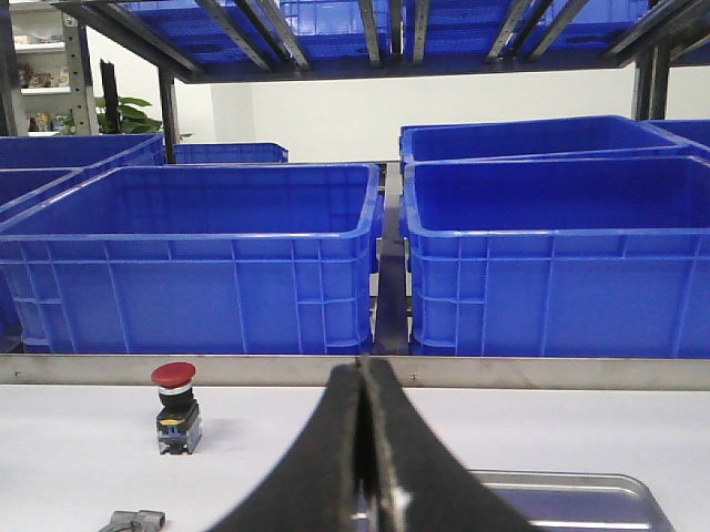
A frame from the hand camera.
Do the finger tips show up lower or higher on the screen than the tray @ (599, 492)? higher
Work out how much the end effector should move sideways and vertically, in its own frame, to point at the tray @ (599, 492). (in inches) right 7.3 inches; down 9.8 inches
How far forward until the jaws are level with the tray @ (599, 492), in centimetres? 23.5 centimetres
